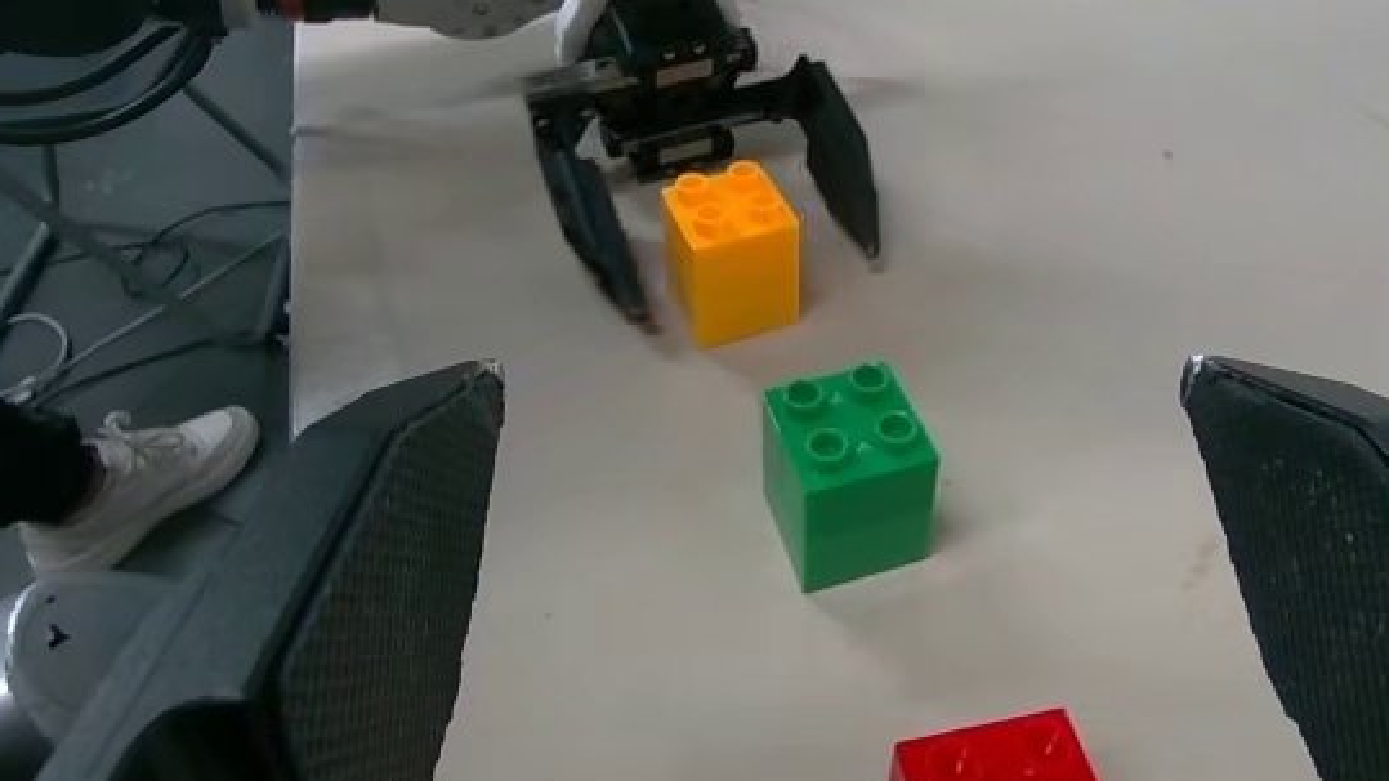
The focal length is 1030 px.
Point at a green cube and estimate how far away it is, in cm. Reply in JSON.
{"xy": [849, 449], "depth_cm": 20.6}
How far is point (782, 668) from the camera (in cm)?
21.4
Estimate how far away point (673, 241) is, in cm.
28.5
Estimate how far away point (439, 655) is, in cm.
8.1
